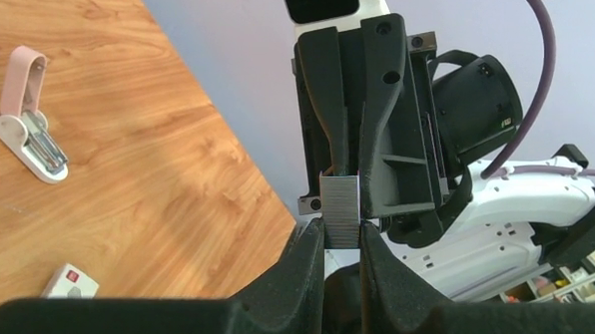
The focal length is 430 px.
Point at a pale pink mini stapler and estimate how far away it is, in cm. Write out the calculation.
Pixel: (20, 122)
Opposite edges: (12, 53), (37, 176)
Size in pixels = √((37 − 12)² + (176 − 53)²) = 126 px
Actual size ≈ 10.0 cm
Distance = focal length × actual size / size in pixels = 430 × 10.0 / 126 = 34.1 cm
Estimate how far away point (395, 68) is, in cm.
20.3
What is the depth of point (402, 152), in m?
0.215
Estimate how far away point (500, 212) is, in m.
0.405
